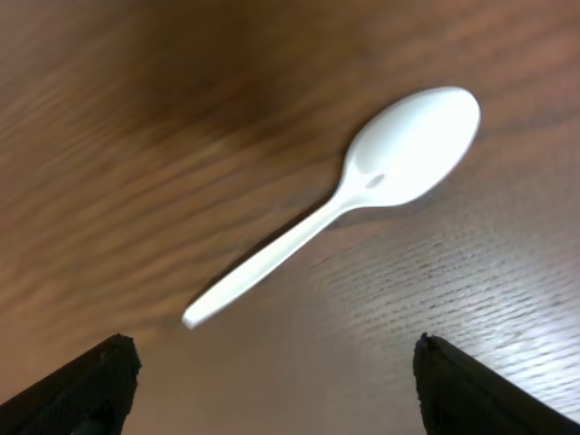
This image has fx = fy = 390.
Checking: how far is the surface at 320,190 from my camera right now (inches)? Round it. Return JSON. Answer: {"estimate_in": 7}
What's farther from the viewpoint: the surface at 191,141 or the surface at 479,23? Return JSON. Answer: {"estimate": "surface at 191,141"}
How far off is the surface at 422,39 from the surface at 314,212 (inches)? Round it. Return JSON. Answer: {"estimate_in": 3}
